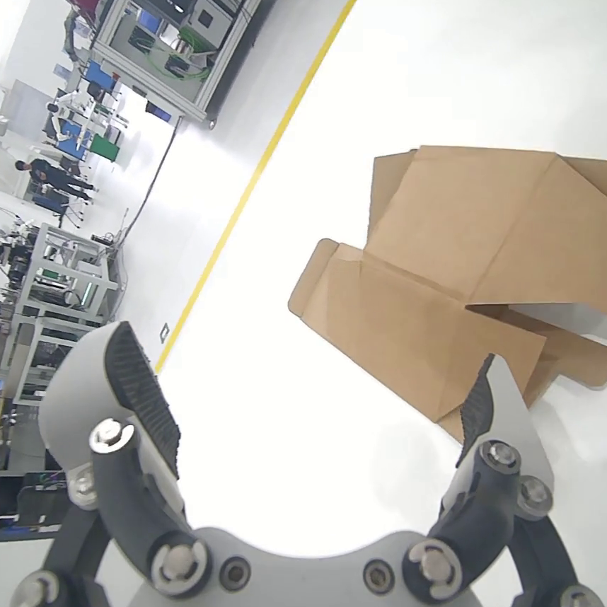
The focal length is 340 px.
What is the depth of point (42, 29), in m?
5.280
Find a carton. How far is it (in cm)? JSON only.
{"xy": [470, 232], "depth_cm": 16.6}
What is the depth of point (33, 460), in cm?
324.9
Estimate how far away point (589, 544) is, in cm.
14.2
